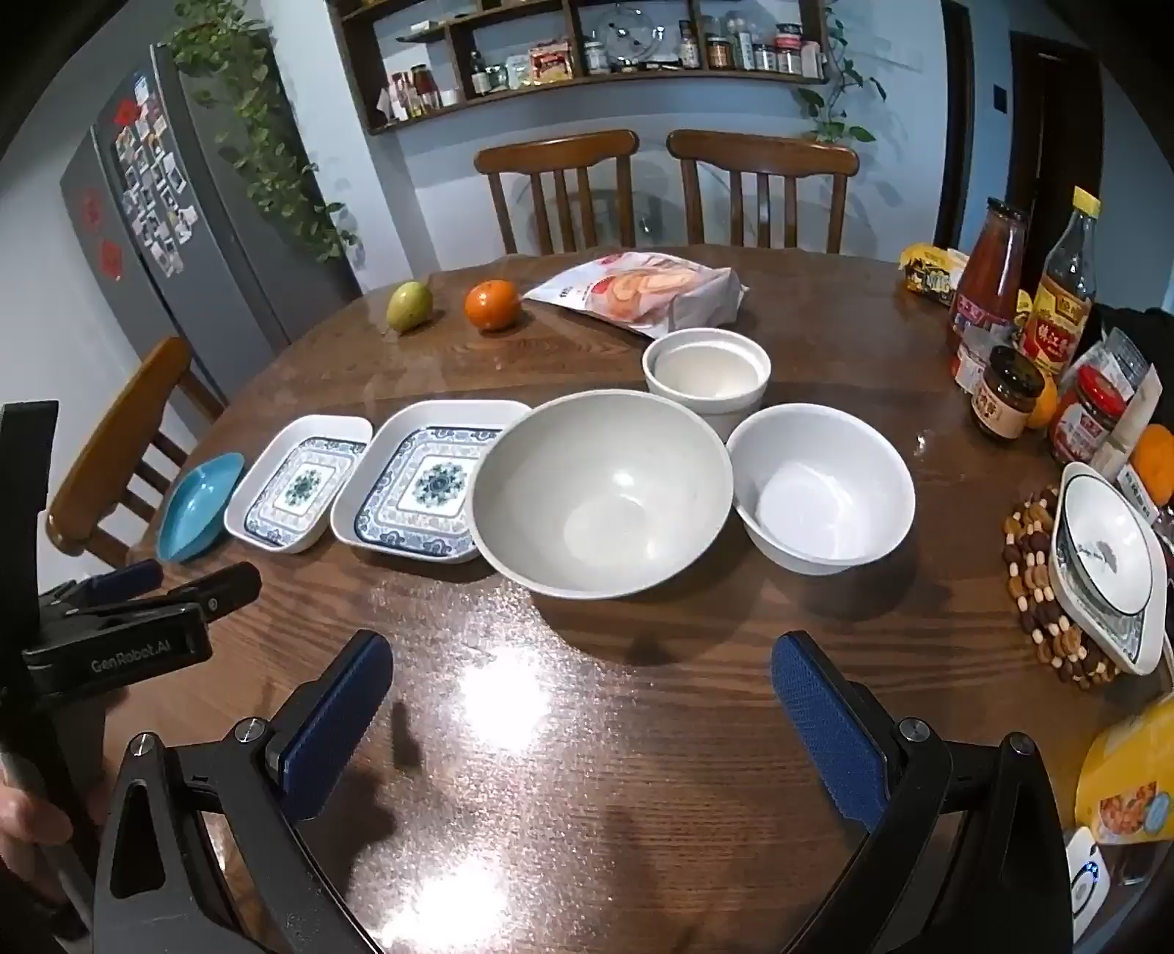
Suppose a life-size photo of the larger white bowl at x=601, y=494 is scaled to the real-world size of the orange at x=491, y=306. Does it get enlarged?
A: yes
B: no
Answer: B
If a lid made to fit the orange at x=491, y=306 were put over the larger white bowl at x=601, y=494, would it be too small?
A: no
B: yes
Answer: B
